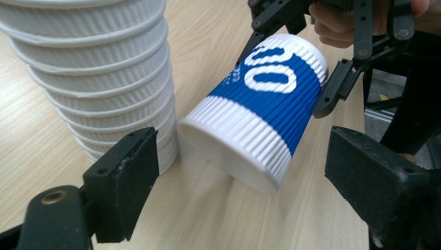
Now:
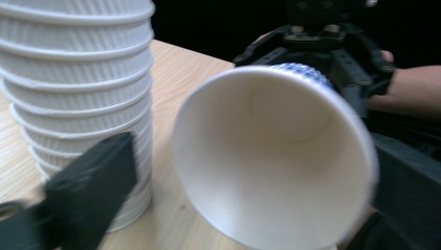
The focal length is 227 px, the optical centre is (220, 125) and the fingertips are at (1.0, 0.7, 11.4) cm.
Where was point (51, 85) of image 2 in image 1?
[55, 40]
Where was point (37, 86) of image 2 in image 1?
[42, 42]
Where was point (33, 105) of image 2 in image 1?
[44, 64]
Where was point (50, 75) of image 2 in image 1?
[51, 29]
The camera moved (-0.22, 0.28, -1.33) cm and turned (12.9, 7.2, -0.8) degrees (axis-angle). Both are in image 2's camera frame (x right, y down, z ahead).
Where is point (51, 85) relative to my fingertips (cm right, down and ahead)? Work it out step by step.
In image 1: (55, 40)
Lens distortion: small
With the camera's turn undone = (55, 40) rotated by (-12.9, -7.2, 0.8) degrees = (20, 86)
Shift in x = 20 - 51 = -31 px
Pixels from centre = 20 - 220 = -200 px
Depth = (focal length * move right - pixels from centre * move ahead) / shift = (227 * (-0.22) - (-200) * (-1.33)) / (-31) = (-49.94 - 266) / (-31) = -315.94 / (-31) = 10.2 cm
Right of the camera = (x - centre x) * depth / focal length = (51 - 220) * 10.2 / 227 = -7.6 cm
Down from the camera = (y - centre y) * depth / focal length = (85 - 125) * 10.2 / 227 = -1.8 cm
Offset = (right, down, depth) - fingertips = (-7.6, -1.8, 10.2) - (1.0, 0.7, 11.4) = (-8.6, -2.5, -1.2) cm
Between the fingers? no
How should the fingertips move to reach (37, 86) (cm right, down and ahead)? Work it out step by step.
In image 1: (42, 42)
Lens distortion: small
With the camera's turn undone = (42, 42) rotated by (-12.9, -7.2, 0.8) degrees = (5, 88)
Shift in x = 5 - 37 = -32 px
Pixels from centre = 5 - 220 = -215 px
Depth = (focal length * move right - pixels from centre * move ahead) / shift = (227 * (-0.22) - (-215) * (-1.33)) / (-32) = (-49.94 - 285.95) / (-32) = -335.89 / (-32) = 10.5 cm
Right of the camera = (x - centre x) * depth / focal length = (37 - 220) * 10.5 / 227 = -8.5 cm
Down from the camera = (y - centre y) * depth / focal length = (86 - 125) * 10.5 / 227 = -1.8 cm
Offset = (right, down, depth) - fingertips = (-8.5, -1.8, 10.5) - (1.0, 0.7, 11.4) = (-9.5, -2.5, -0.9) cm
Between the fingers? no
